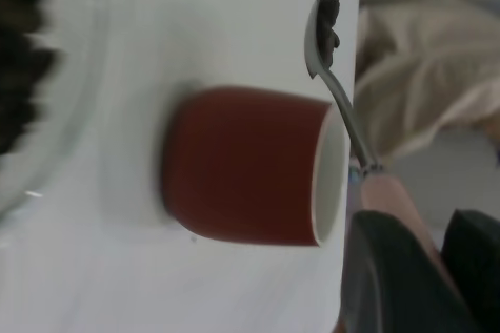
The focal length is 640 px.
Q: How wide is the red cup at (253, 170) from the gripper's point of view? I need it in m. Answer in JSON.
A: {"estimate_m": 0.112}
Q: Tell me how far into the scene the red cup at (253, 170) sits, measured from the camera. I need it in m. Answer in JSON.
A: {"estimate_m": 0.330}
